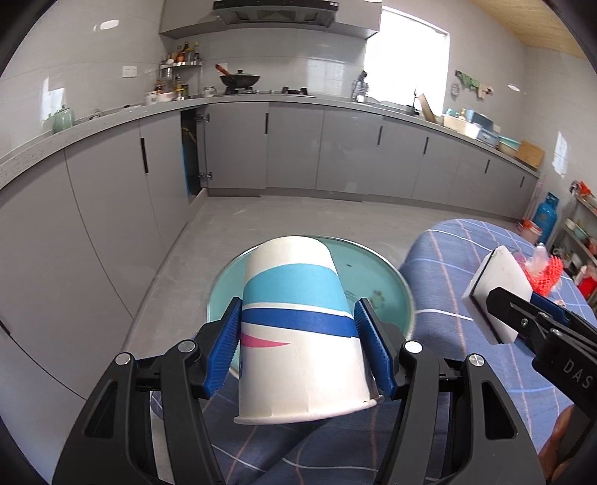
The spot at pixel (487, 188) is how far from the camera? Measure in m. approx. 1.741 metres
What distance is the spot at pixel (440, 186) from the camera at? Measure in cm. approx. 174.5 centimetres
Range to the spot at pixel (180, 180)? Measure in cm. approx. 109.9 centimetres
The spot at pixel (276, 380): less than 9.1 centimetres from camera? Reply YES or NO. YES
